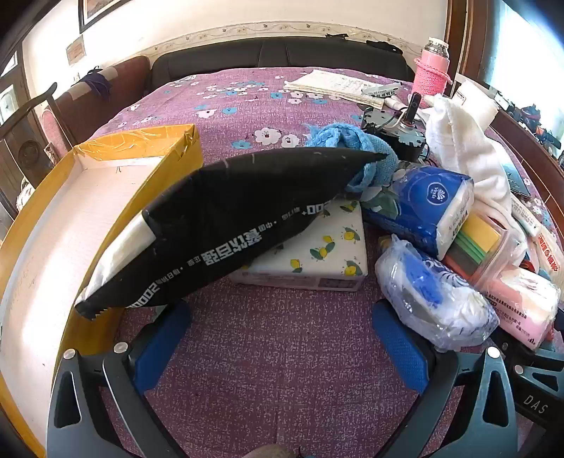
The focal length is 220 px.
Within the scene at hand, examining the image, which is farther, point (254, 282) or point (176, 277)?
point (254, 282)

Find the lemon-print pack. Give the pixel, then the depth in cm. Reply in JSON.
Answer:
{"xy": [317, 250], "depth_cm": 10.4}

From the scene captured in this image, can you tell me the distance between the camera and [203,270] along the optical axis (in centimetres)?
8.0

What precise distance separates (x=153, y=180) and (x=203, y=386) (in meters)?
0.126

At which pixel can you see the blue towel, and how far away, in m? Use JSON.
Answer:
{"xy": [382, 169], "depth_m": 0.114}

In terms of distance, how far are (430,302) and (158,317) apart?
11.6cm

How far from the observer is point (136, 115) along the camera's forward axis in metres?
0.315

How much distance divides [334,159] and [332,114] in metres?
0.238

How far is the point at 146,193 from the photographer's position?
11.6 centimetres

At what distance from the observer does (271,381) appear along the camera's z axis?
0.088m

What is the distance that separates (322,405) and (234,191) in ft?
0.338

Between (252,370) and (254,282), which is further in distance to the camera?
(254,282)

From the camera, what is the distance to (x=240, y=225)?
76 mm

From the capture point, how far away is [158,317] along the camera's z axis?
83 mm

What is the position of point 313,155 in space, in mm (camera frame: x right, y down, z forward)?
(11, -28, 70)

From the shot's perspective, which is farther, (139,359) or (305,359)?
(305,359)

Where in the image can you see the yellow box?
(46,197)

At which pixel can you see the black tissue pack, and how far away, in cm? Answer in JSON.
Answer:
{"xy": [226, 226], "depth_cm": 7.4}

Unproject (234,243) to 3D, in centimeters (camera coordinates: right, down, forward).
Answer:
(-1.7, 0.2, 7.9)

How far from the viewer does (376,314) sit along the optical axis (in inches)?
3.90

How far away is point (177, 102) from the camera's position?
33.2cm
